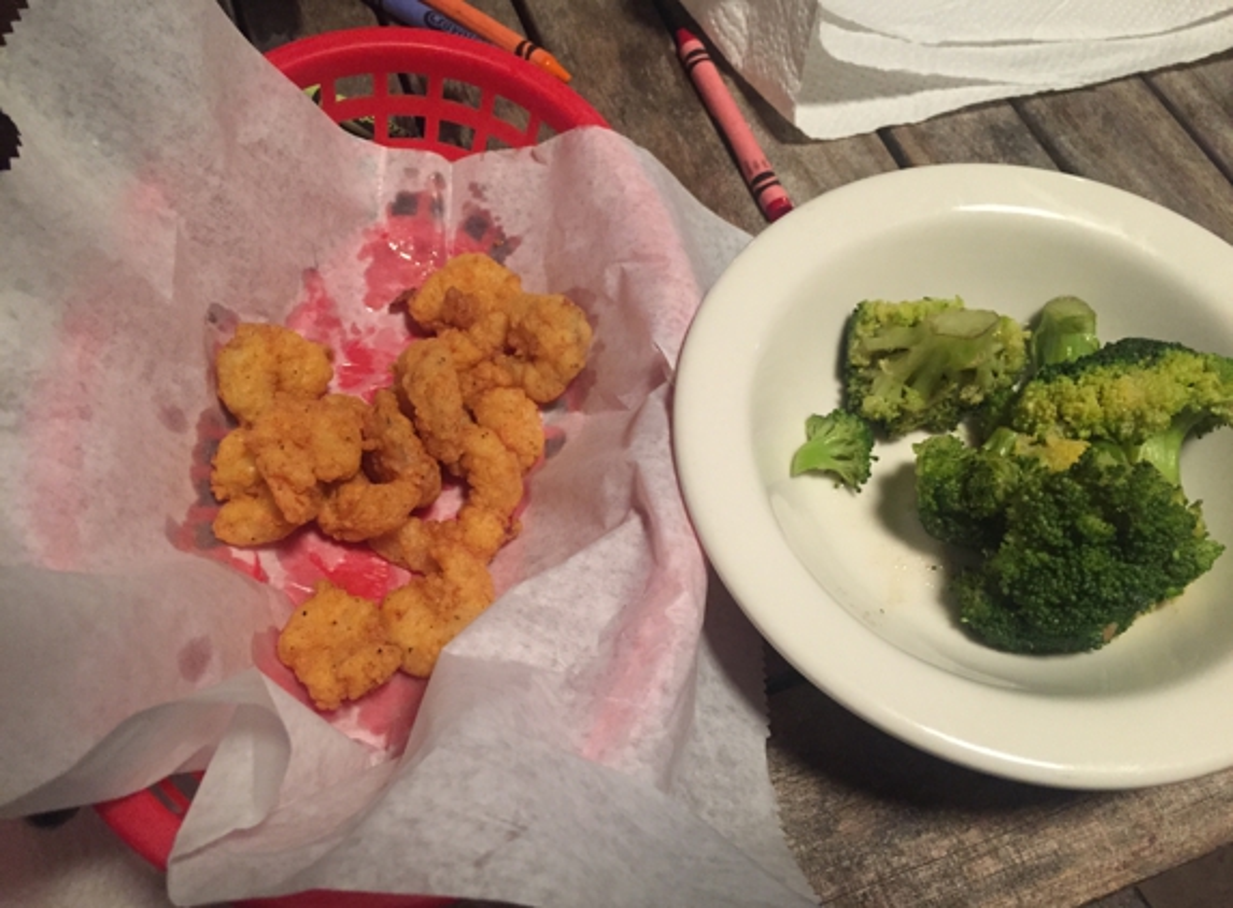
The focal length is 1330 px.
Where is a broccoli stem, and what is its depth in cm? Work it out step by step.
Location: (1167, 446)
Edge pixels: (1154, 465), (1193, 412)
Size in the image = sqrt((1193 - 1154)**2 + (465 - 412)**2) = 66 px
True size ~ 1.7 cm
Depth = focal length * true size / size in the image = 1330 * 1.7 / 66 = 34.3 cm
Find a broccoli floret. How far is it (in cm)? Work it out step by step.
Location: (1057, 541)
Edge pixels: (919, 506), (1203, 573)
Size in the image = sqrt((1203 - 919)**2 + (573 - 506)**2) = 292 px
True size ~ 6.8 cm
Depth = focal length * true size / size in the image = 1330 * 6.8 / 292 = 31.0 cm
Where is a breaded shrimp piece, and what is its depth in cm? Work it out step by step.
Location: (448, 536)
Edge pixels: (373, 549), (515, 528)
Size in the image = sqrt((515 - 373)**2 + (549 - 528)**2) = 144 px
True size ~ 3.8 cm
Depth = focal length * true size / size in the image = 1330 * 3.8 / 144 = 35.1 cm
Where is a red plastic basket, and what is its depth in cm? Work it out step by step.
Location: (433, 89)
Edge pixels: (270, 59), (605, 123)
Size in the image = sqrt((605 - 270)**2 + (123 - 59)**2) = 341 px
True size ~ 10.2 cm
Depth = focal length * true size / size in the image = 1330 * 10.2 / 341 = 39.8 cm
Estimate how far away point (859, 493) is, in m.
0.355
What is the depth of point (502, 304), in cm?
38.0
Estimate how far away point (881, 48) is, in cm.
42.3
